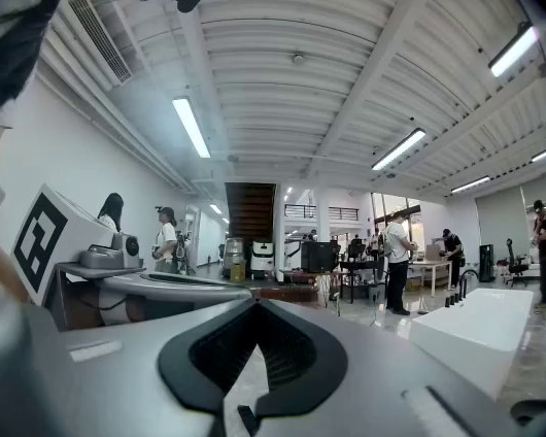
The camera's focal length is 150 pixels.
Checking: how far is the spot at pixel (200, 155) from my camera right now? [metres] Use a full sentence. The z-distance from the camera to the spot at pixel (200, 155) is 2.054 m.
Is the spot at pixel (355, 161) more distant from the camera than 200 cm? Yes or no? yes
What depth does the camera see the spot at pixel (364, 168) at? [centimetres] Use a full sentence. The z-distance from the camera to the spot at pixel (364, 168) is 297.9 cm.
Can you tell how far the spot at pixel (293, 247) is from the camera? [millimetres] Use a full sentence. The camera sees the spot at pixel (293, 247) at a depth of 3383 mm.
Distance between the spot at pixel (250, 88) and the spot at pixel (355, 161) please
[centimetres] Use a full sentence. The vector from the spot at pixel (250, 88) to the spot at pixel (355, 161) has a length of 210.8 cm.
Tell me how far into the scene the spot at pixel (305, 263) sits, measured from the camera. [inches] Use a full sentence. The range from the camera to the spot at pixel (305, 263) is 88.9 in.
